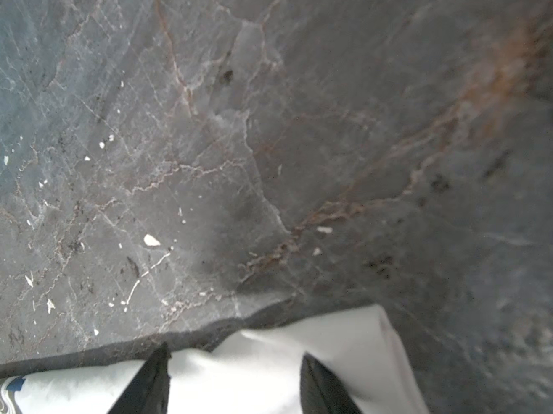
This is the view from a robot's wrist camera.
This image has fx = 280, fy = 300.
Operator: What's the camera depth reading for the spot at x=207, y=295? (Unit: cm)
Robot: About 11.1 centimetres.
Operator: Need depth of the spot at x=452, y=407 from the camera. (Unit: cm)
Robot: About 8.5 centimetres.
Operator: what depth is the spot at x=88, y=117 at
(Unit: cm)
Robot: About 11.7 centimetres.
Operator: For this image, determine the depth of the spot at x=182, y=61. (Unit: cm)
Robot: About 9.4 centimetres.
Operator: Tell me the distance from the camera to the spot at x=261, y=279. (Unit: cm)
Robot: About 10.0 centimetres.
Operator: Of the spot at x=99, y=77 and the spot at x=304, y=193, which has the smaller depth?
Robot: The spot at x=304, y=193.
